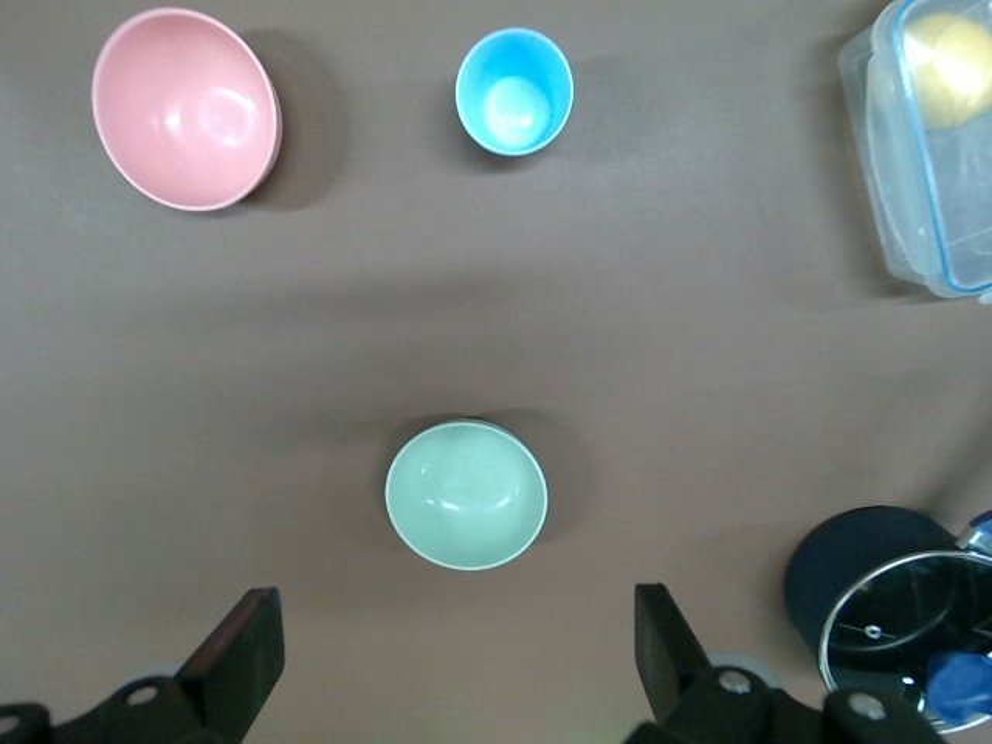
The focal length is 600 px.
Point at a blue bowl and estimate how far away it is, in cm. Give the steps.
Pixel: (515, 89)
Endpoints: (456, 92), (572, 92)
Size in the image = 572 - 456 = 116 px
Real size: about 8.0 cm
Distance = focal length * real size / size in the image = 600 * 8.0 / 116 = 41.4 cm
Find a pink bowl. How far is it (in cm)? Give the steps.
Pixel: (188, 117)
Endpoints: (121, 172), (247, 46)
Size in the image = sqrt((247 - 121)^2 + (172 - 46)^2) = 178 px
Real size: about 13.4 cm
Distance = focal length * real size / size in the image = 600 * 13.4 / 178 = 45.2 cm
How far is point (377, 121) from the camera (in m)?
0.470
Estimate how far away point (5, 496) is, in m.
0.581
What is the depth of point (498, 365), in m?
0.519
